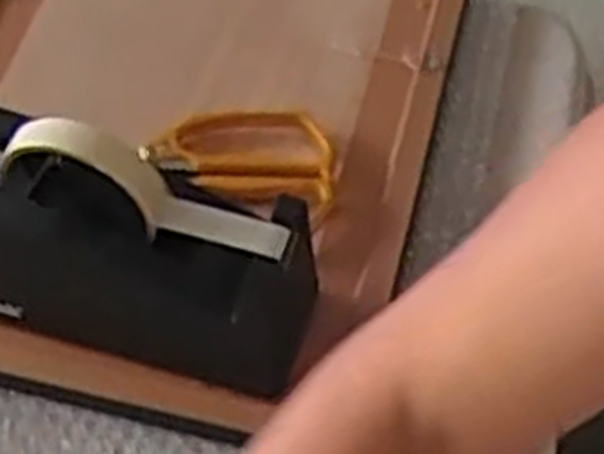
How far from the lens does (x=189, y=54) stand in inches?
30.29

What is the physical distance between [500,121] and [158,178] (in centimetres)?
29.9

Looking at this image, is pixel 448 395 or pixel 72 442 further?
pixel 72 442

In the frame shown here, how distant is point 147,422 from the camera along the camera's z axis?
2.067ft

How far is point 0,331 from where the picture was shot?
646 millimetres

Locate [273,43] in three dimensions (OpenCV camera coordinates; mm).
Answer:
(-19, -118, 780)

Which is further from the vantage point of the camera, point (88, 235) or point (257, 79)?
point (257, 79)

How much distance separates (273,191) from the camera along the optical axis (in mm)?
701

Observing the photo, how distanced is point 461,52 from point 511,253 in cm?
49.4

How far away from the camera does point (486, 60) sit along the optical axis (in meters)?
0.810

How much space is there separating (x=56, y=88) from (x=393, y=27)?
8.76 inches

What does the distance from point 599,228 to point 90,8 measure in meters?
0.562

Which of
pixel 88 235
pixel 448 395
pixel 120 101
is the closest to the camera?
pixel 448 395

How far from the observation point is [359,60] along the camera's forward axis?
0.768 meters

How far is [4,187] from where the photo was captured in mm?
587

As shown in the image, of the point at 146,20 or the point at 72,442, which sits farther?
the point at 146,20

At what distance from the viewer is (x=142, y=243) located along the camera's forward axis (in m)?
0.586

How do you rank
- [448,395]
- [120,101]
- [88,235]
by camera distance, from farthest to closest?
[120,101]
[88,235]
[448,395]

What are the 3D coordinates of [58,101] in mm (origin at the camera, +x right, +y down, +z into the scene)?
(-151, -77, 737)

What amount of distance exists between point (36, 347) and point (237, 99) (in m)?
0.205

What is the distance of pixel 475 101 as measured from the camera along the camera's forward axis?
2.623 feet

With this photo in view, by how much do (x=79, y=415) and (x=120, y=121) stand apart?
0.188 metres

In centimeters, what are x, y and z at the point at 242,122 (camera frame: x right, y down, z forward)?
(-3.6, -6.3, 73.4)
